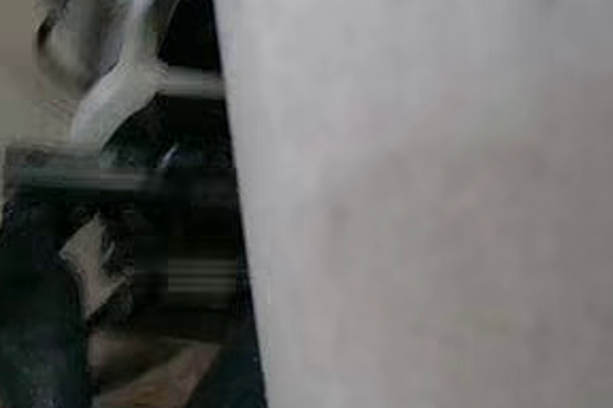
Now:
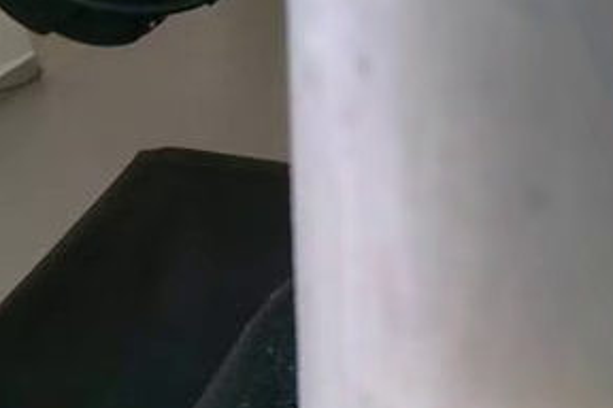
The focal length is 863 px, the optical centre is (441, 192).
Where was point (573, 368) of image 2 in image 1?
out of view
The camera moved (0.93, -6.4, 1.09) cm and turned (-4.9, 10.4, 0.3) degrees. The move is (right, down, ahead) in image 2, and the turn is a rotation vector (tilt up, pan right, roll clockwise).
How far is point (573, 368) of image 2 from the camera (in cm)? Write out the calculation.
In image 1: out of view, so can't triangulate
Depth: about 5.5 cm
